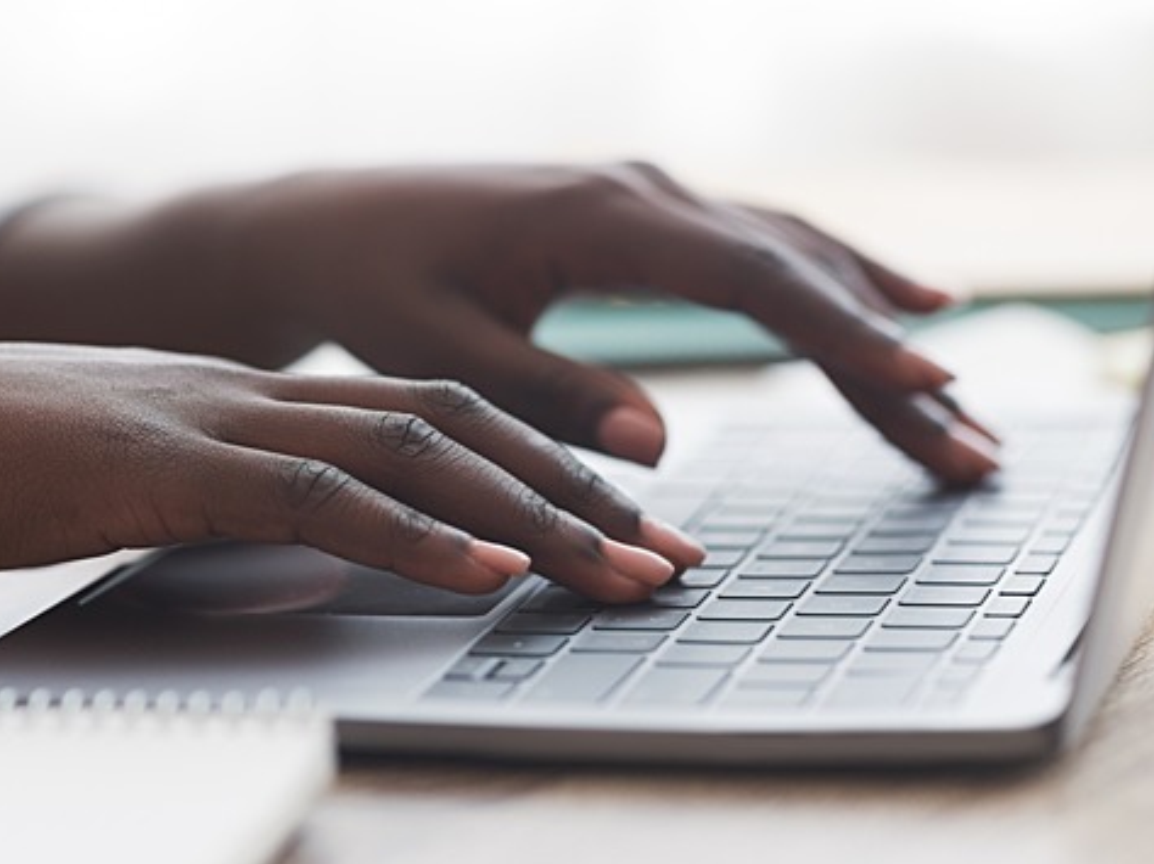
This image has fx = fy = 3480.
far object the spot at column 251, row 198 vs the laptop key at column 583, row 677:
The spot at column 251, row 198.
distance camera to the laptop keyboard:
760 millimetres.
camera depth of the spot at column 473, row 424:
767 millimetres.
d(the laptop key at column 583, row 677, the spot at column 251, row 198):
373 millimetres.
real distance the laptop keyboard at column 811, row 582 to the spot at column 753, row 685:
85 millimetres.
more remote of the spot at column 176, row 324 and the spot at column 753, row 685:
The spot at column 176, row 324.
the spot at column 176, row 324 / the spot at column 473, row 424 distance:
281 millimetres.
